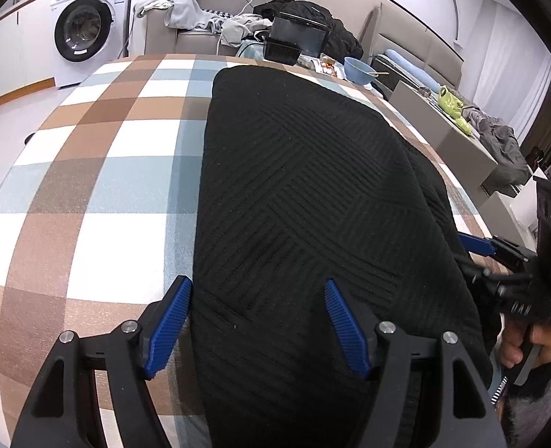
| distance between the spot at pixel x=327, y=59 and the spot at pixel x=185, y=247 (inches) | 44.1 |
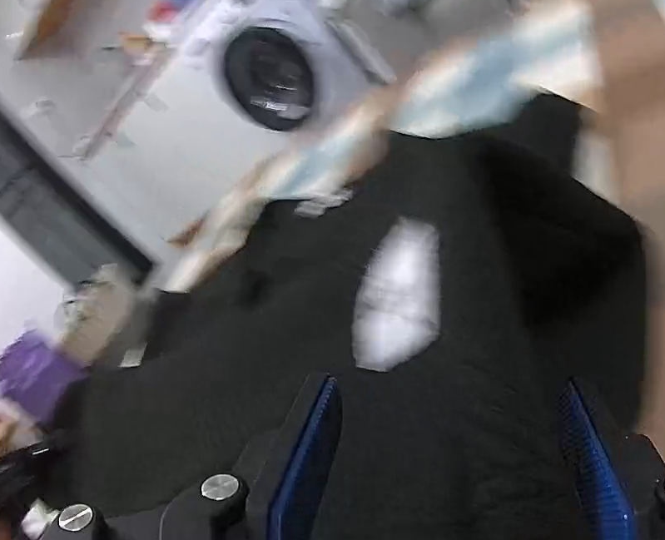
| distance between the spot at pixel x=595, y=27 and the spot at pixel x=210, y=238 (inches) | 20.6 |
